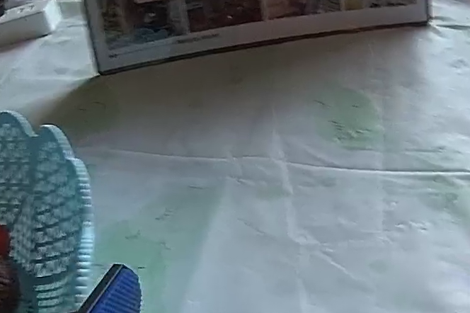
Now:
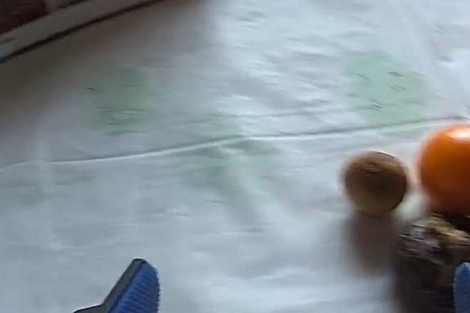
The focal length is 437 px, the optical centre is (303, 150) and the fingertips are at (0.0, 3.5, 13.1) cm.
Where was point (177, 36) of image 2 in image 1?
[390, 68]
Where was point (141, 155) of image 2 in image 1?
[379, 172]
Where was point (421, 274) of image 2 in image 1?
out of view
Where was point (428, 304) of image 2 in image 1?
out of view
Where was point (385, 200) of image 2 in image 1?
out of view
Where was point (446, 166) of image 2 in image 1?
out of view
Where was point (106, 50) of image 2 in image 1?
[323, 68]
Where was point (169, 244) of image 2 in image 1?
[414, 252]
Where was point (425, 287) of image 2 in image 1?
out of view
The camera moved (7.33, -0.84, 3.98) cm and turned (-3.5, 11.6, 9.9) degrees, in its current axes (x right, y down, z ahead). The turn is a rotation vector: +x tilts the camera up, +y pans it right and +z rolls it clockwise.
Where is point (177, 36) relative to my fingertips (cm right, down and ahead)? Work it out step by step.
Same point in image 1: (390, 68)
Lens distortion: too large to triangulate
Depth ≈ 27.7 cm
Right of the camera ≈ -8.5 cm
Down from the camera ≈ -7.6 cm
From the fingertips = (right, down, depth) - fingertips = (-8.5, -7.6, 27.7) - (0.0, 3.5, 13.1) = (-8.5, -11.1, 14.6) cm
Would the fingertips close on that exact spot? no
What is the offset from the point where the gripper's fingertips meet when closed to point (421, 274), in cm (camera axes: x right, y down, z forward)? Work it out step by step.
Same point in image 1: out of view, so can't triangulate
Depth ≈ 13.8 cm
Right of the camera ≈ 3.9 cm
Down from the camera ≈ 4.1 cm
From the fingertips = (right, down, depth) - fingertips = (3.9, 4.1, 13.8) - (0.0, 3.5, 13.1) = (3.9, 0.6, 0.7) cm
Would the fingertips close on that exact spot? maybe
